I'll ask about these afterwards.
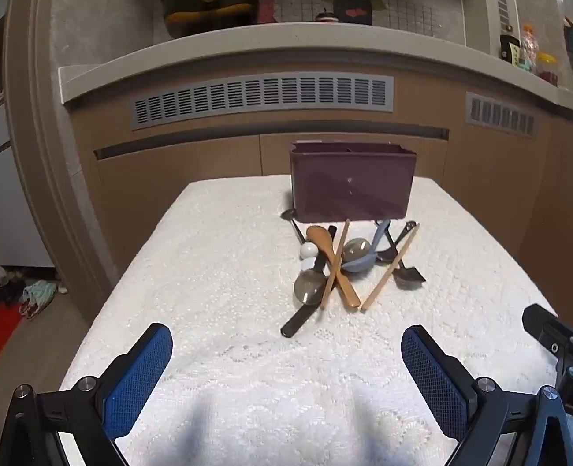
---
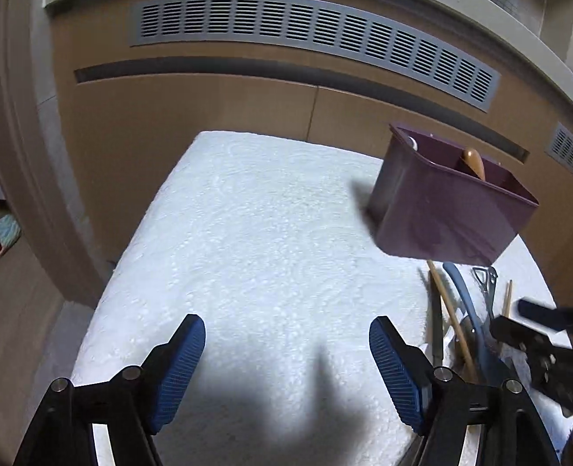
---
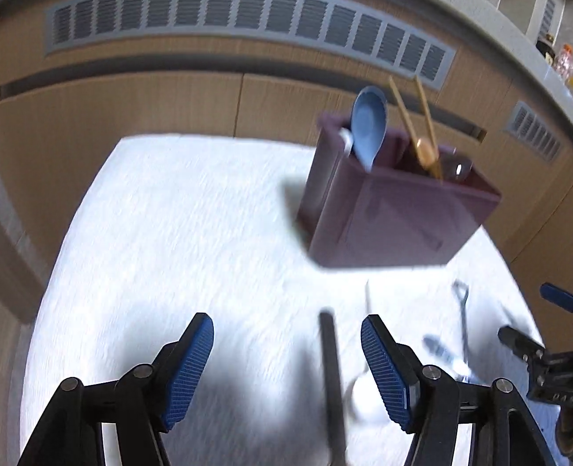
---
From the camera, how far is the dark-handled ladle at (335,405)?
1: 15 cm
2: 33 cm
1: 15 cm
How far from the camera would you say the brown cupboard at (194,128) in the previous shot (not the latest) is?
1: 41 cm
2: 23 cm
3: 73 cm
1: 41 cm
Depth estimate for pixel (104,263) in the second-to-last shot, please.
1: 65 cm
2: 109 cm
1: 65 cm
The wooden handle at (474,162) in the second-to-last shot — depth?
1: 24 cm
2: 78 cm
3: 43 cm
1: 24 cm
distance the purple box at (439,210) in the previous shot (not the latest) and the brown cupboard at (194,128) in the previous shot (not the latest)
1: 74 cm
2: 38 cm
2: 38 cm
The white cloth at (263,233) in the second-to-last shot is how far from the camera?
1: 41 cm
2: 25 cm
2: 25 cm
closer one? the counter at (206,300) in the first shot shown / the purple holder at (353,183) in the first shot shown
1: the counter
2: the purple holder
1: the counter
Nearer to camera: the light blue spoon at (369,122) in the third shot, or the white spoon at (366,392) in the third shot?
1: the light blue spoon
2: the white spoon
2: the white spoon
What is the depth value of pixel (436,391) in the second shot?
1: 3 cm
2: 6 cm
2: 6 cm
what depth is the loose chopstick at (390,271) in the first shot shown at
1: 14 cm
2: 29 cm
2: 29 cm
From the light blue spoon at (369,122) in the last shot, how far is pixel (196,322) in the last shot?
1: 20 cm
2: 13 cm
1: 20 cm
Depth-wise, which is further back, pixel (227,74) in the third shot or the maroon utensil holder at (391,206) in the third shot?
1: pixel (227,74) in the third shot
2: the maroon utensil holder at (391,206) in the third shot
1: pixel (227,74) in the third shot
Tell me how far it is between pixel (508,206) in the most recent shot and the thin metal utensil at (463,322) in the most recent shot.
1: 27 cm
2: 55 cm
2: 55 cm
